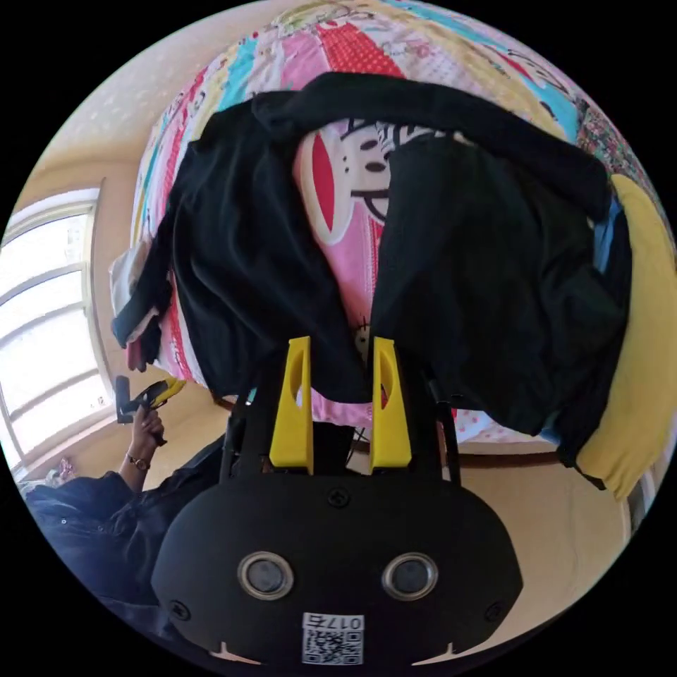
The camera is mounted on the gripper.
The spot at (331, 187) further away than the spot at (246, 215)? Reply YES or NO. NO
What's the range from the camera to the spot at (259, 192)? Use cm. roughly 27.3 centimetres
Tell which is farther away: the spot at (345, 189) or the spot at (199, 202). the spot at (199, 202)
